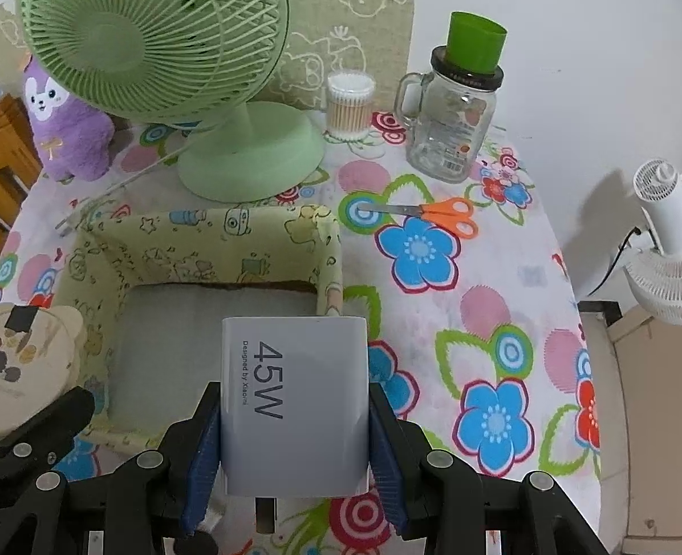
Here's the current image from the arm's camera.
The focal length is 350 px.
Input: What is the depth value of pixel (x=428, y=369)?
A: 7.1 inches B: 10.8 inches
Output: B
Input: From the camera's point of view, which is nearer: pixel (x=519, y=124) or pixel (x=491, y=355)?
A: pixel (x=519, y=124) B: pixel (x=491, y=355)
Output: B
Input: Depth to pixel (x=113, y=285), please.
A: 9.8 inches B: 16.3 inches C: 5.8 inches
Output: A
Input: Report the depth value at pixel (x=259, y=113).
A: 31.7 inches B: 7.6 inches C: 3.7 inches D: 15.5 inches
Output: D
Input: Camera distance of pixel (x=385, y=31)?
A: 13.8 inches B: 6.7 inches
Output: A
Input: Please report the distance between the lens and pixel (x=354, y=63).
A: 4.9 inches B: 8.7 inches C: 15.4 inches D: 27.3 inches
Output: C
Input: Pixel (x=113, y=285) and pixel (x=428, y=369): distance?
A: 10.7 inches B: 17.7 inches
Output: A
